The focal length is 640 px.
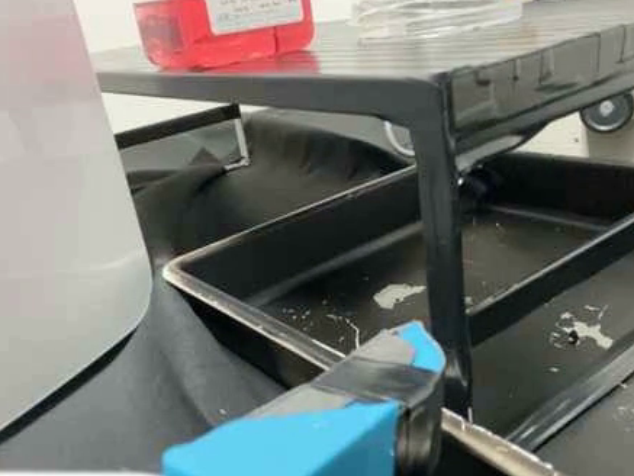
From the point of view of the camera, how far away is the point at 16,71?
31.0cm

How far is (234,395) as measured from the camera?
283 mm

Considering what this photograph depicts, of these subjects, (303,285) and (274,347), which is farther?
(303,285)

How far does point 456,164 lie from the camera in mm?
188

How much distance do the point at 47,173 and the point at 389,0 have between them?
0.600ft

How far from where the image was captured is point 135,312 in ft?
1.228

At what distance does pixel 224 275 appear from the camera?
38.6cm

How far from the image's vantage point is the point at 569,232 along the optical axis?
43.5cm

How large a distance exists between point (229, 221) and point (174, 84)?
259mm

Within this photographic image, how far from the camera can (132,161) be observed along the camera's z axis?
0.733 m

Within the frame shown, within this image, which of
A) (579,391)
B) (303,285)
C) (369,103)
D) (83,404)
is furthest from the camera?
(303,285)

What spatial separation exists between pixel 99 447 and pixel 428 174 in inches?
7.83

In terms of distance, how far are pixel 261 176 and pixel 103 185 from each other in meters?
0.340

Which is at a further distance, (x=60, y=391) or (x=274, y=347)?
(x=60, y=391)

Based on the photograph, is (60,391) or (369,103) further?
(60,391)

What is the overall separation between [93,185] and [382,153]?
0.339 m

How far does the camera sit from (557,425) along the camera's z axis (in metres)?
0.254

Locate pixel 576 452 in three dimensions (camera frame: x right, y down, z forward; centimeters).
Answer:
(10.0, 8.3, 24.6)

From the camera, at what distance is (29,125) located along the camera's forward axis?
31.6 cm

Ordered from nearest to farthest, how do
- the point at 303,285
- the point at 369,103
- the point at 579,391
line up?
1. the point at 369,103
2. the point at 579,391
3. the point at 303,285

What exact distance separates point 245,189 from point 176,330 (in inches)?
13.03

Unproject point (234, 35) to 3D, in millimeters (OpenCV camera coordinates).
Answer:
(-39, -94, 311)

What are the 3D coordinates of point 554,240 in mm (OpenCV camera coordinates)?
(158, 2, 428)
